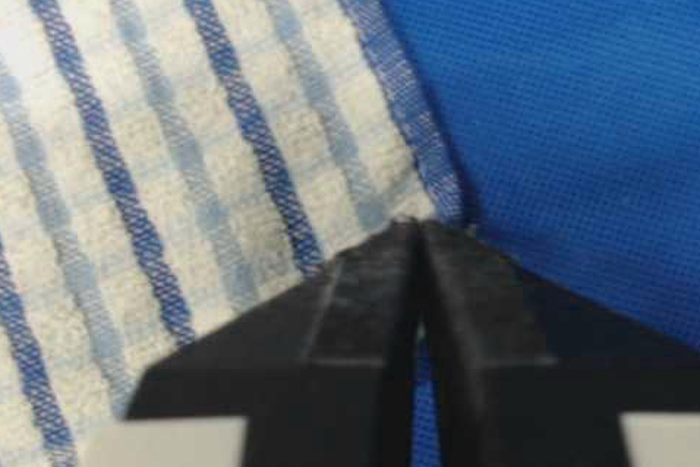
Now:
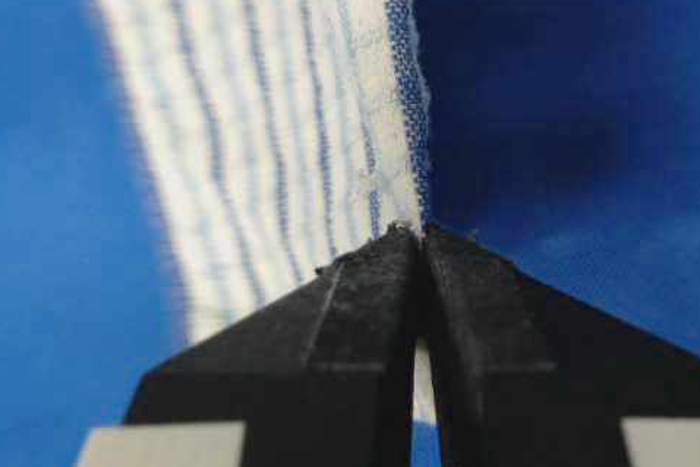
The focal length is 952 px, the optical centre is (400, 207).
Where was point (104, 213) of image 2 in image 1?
out of view
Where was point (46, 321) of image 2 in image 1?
out of view
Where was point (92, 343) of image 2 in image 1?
out of view
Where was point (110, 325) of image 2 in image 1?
out of view
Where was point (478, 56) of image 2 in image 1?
out of view
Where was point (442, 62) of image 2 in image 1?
out of view
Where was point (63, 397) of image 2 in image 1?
out of view
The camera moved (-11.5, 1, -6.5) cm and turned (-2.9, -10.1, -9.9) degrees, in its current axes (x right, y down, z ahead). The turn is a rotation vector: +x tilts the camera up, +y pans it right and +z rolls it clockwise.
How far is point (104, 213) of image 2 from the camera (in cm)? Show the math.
Same point in image 1: out of view, so can't triangulate
Estimated depth ≈ 28.7 cm
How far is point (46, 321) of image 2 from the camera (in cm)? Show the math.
Same point in image 1: out of view, so can't triangulate
Estimated depth ≈ 28.9 cm
